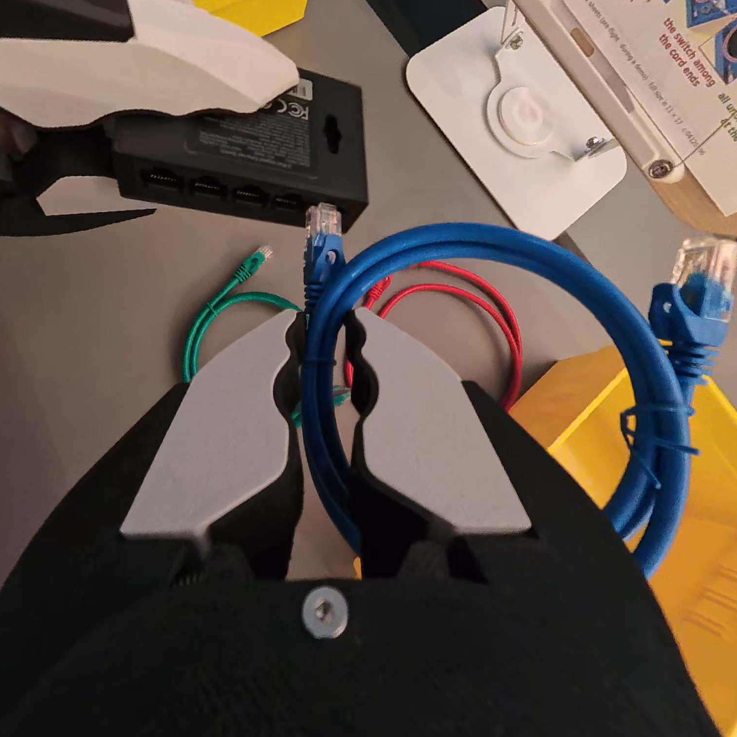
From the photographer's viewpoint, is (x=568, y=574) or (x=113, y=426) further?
(x=113, y=426)

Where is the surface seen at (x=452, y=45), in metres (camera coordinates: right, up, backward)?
(0.083, 0.328, -0.382)

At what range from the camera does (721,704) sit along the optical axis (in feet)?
1.01

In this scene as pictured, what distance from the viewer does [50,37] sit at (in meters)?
0.08

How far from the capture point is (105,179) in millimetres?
123

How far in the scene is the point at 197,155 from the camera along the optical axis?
11.3cm

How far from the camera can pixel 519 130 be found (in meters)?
0.39

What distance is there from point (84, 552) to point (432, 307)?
333mm

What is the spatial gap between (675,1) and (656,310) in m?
0.23

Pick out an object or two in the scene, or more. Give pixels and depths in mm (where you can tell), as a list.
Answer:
- grey table (14, 326): 263 mm
- black switch (268, 152): 124 mm
- coiled blue cord (496, 244)
- green cord (228, 304)

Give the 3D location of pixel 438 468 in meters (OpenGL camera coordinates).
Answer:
(0.012, -0.018, -0.077)

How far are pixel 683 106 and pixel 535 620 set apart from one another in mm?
317

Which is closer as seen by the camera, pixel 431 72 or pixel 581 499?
pixel 581 499

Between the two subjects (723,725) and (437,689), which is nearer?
(437,689)

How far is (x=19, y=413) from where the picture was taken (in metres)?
0.26

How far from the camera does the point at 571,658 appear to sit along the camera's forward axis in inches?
2.04

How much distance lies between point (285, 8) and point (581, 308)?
1.275ft

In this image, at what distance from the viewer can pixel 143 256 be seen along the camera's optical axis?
0.29m
